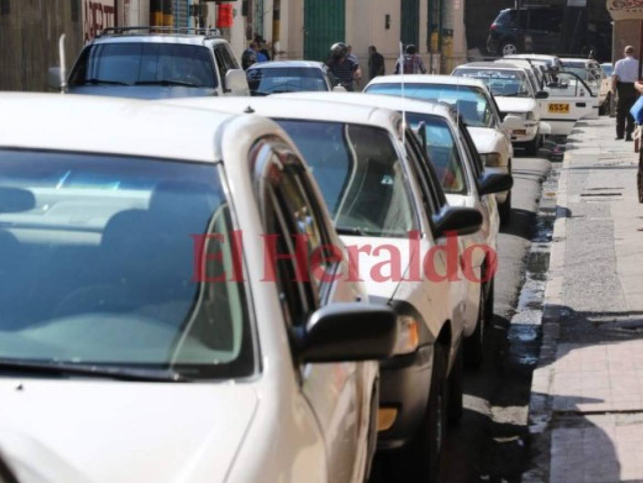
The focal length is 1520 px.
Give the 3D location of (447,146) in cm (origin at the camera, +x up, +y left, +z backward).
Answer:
(67, -89, -1063)

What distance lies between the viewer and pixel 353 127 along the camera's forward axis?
7715 millimetres

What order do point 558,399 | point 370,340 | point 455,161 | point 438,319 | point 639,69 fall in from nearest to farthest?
point 370,340 < point 438,319 < point 558,399 < point 455,161 < point 639,69

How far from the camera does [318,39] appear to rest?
51.9 metres

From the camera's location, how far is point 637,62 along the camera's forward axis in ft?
99.3

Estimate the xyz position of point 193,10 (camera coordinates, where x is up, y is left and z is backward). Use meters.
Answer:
(5.61, 3.11, -36.81)

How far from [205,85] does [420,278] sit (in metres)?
12.1

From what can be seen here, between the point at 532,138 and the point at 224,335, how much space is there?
2308 centimetres

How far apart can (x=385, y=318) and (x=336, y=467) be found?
50 cm

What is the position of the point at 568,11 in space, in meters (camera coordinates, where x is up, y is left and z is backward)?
(9.97, -10.71, -65.70)

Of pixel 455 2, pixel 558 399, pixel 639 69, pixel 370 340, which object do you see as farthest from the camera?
pixel 455 2

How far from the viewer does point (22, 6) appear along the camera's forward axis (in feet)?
78.2

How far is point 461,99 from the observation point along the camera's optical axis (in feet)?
60.0

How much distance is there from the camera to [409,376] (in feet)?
20.1

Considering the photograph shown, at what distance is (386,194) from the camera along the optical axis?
7.52 metres

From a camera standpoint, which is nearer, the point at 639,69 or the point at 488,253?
the point at 488,253

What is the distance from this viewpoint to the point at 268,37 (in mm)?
51064

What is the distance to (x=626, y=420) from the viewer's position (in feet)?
26.5

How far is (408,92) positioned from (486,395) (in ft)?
27.6

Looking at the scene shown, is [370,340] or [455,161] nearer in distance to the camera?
[370,340]

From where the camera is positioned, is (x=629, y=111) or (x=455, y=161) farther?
(x=629, y=111)

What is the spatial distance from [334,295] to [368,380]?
1.02ft

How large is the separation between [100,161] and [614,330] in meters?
6.92
